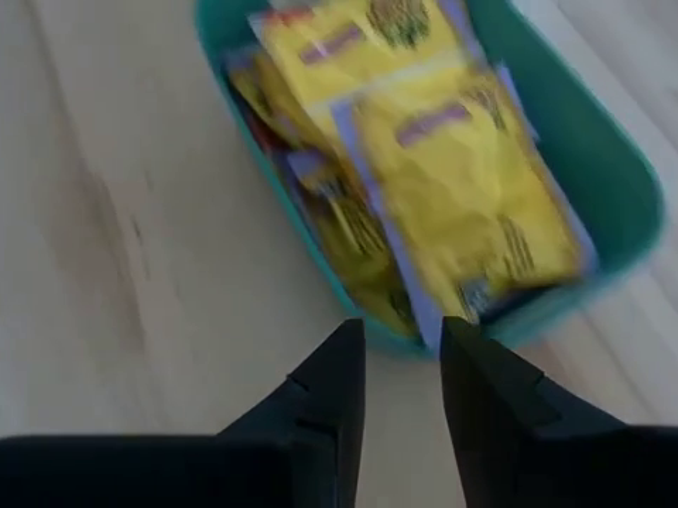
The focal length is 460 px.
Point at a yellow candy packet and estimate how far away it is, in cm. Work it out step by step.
Pixel: (486, 233)
Edges: (412, 97), (508, 291)
Span in the image = √((508 - 412)² + (291 - 97)²) = 216 px
True span ≈ 6.7 cm
Depth = focal length × true span / span in the image = 460 × 6.7 / 216 = 14.3 cm
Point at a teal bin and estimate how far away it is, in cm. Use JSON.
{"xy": [595, 161], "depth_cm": 15.4}
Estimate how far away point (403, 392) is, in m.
0.168
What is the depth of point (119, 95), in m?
0.202
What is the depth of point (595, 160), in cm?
15.4
